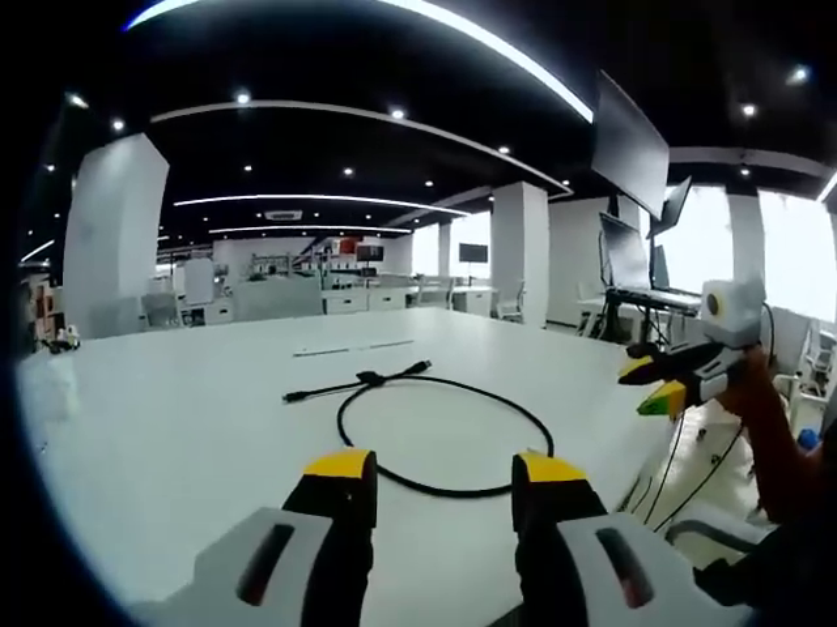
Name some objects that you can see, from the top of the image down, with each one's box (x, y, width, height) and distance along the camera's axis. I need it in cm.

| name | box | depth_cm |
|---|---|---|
| black monitor | [591, 72, 79, 147] | 60.1 |
| black monitor | [599, 213, 51, 76] | 74.2 |
| black monitor | [459, 243, 29, 21] | 481.2 |
| black monitor | [356, 244, 27, 19] | 546.9 |
| white chair | [416, 276, 38, 34] | 300.0 |
| white chair | [496, 281, 28, 43] | 374.7 |
| white cabinet | [369, 289, 38, 22] | 270.7 |
| white cabinet | [326, 290, 43, 25] | 249.8 |
| white cabinet | [205, 298, 29, 27] | 177.7 |

